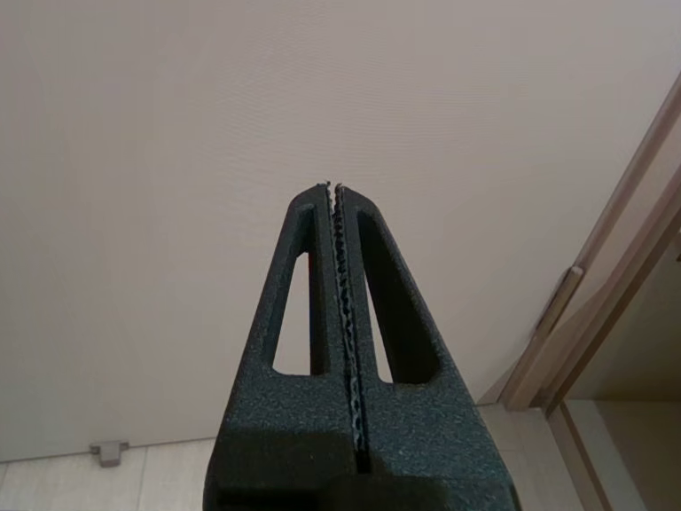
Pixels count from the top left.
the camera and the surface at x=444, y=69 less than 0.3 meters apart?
No.
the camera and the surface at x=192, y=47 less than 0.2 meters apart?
No.
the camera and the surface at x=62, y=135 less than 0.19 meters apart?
No.
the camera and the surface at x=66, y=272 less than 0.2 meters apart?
No.
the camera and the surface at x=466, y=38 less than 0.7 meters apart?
Yes.
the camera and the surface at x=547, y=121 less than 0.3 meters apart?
No.
